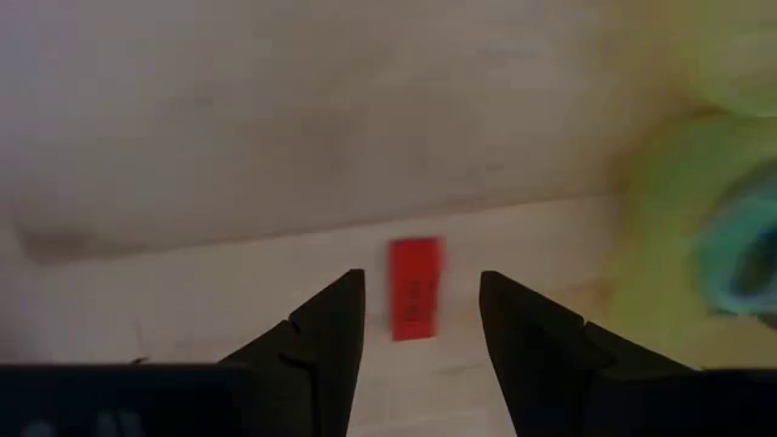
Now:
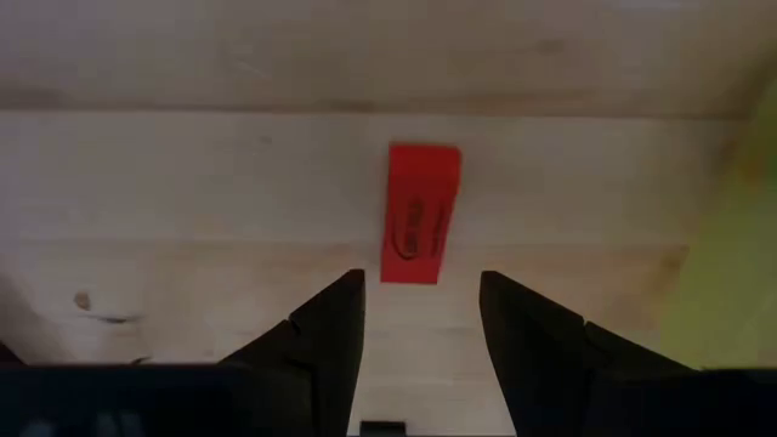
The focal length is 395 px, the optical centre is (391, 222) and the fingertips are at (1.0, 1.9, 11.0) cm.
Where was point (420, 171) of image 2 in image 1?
[412, 258]
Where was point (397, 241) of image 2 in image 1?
[401, 309]
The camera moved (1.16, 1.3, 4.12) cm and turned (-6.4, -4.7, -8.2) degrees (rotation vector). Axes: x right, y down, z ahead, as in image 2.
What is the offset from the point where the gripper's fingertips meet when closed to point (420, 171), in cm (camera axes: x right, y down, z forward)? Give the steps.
Match in image 1: (412, 258)
Lens distortion: small
Corrected for the turn = (412, 258) rotated by (6.4, 4.7, 8.2) degrees = (442, 219)
Disparity in y = 219 - 171 = 48 px
Pixels from centre = 219 - 222 = -3 px
Depth = (focal length · move down - pixels from centre · move ahead) / disparity = (395 · 1.3 - (-3) · 4.12) / 48 = (513.5 - (-12.36)) / 48 = 525.86 / 48 = 11.0 cm
Right of the camera = (x - centre x) · depth / focal length = (420 - 391) · 11.0 / 395 = 0.8 cm
Down from the camera = (y - centre y) · depth / focal length = (171 - 222) · 11.0 / 395 = -1.4 cm
Offset = (right, down, depth) - fingertips = (0.8, -1.4, 11.0) - (1.0, 1.9, 11.0) = (-0.2, -3.3, 0.0) cm
If I closed now, would that point be between the fingertips? no
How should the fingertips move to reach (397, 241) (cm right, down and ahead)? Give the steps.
Match in image 1: (401, 309)
Lens distortion: small
Corrected for the turn = (401, 309) rotated by (6.4, 4.7, 8.2) degrees = (424, 267)
Disparity in x = 424 - 397 = 27 px
Pixels from centre = 424 - 391 = 33 px
Depth = (focal length · move right - pixels from centre · move ahead) / disparity = (395 · 1.16 - 33 · 4.12) / 27 = (458.2 - 135.96) / 27 = 322.24 / 27 = 11.9 cm
Right of the camera = (x - centre x) · depth / focal length = (397 - 391) · 11.9 / 395 = 0.2 cm
Down from the camera = (y - centre y) · depth / focal length = (241 - 222) · 11.9 / 395 = 0.6 cm
Offset = (right, down, depth) - fingertips = (0.2, 0.6, 11.9) - (1.0, 1.9, 11.0) = (-0.8, -1.3, 0.9) cm
If I closed now, would that point be between the fingertips? maybe
